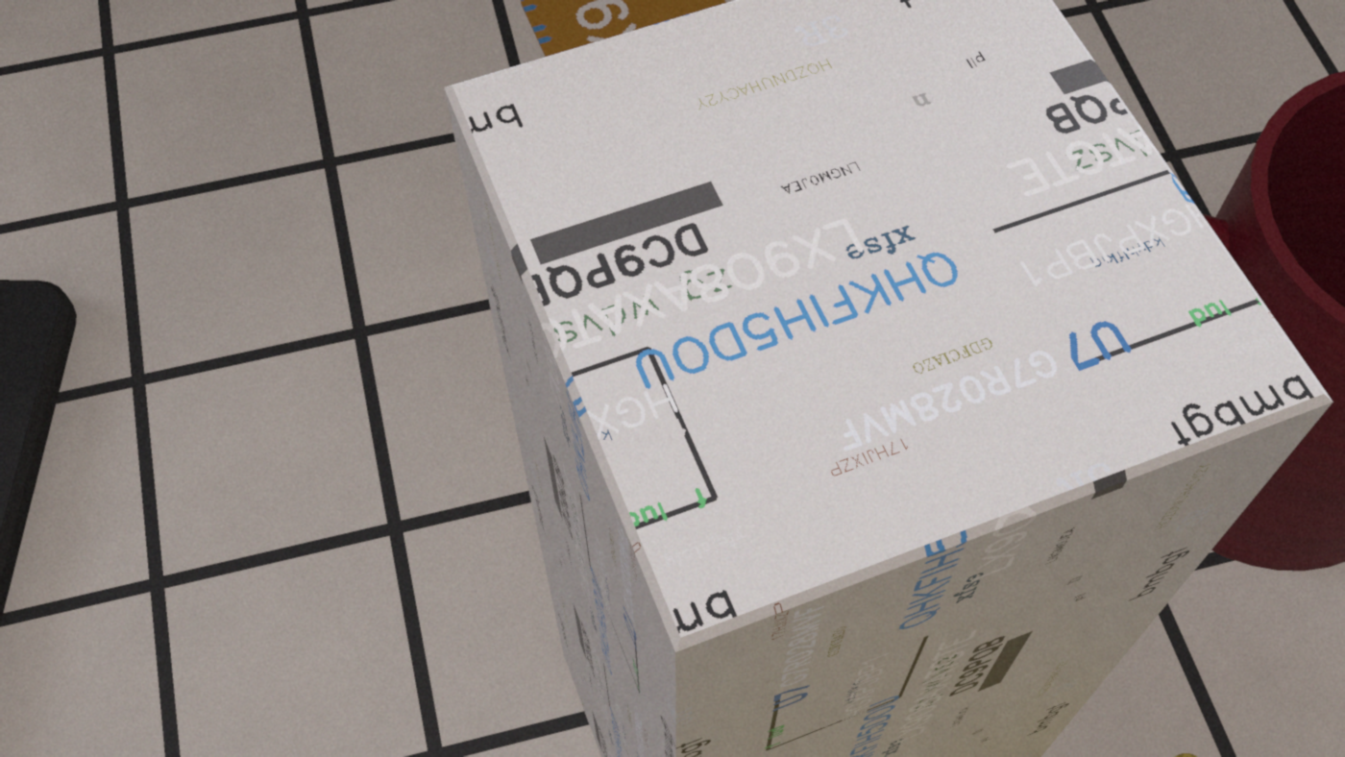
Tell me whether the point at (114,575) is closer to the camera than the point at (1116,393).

Nope.

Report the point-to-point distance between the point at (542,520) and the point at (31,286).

The distance from the point at (542,520) to the point at (31,286) is 188 millimeters.

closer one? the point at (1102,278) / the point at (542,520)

In the depth comparison of the point at (1102,278) and the point at (542,520), the closer one is the point at (1102,278).

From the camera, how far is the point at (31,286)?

Measured from the camera, the point at (31,286) is 359 millimeters away.

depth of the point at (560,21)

The point at (560,21) is at a depth of 411 millimeters.

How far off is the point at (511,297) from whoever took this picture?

The range from the camera to the point at (511,297) is 162 millimeters.

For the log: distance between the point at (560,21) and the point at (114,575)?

A straight line from the point at (560,21) to the point at (114,575) would be 191 millimeters long.

